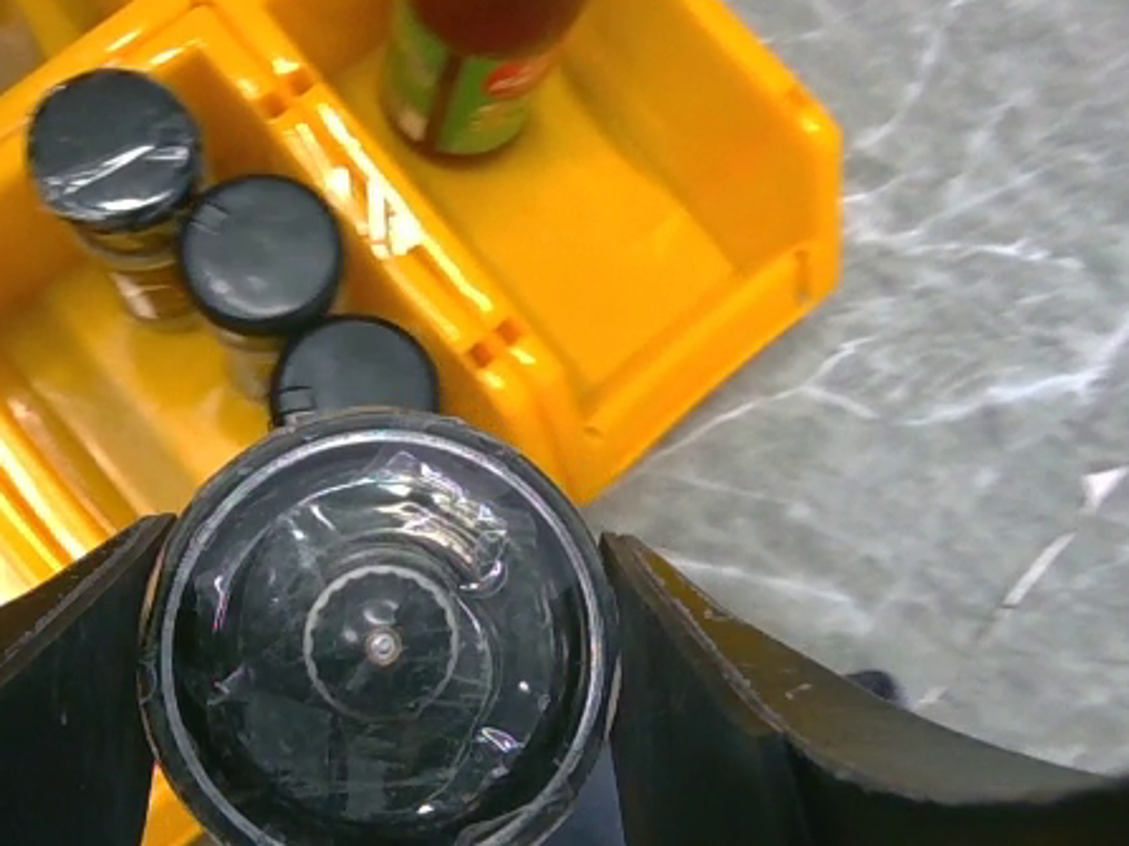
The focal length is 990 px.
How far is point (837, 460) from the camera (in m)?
0.36
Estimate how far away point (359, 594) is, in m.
0.13
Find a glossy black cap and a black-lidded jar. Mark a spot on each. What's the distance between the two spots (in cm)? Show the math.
Glossy black cap: pixel (263, 248), depth ≈ 23.4 cm
Black-lidded jar: pixel (112, 147), depth ≈ 22.9 cm
Difference across the image ≈ 4.1 cm
Depth difference = 23.4 − 22.9 = 0.5 cm
Straight-line distance = √(difference across the image² + depth difference²) = √(4.1² + 0.5²) = 4.1 cm
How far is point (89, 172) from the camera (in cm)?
22.8
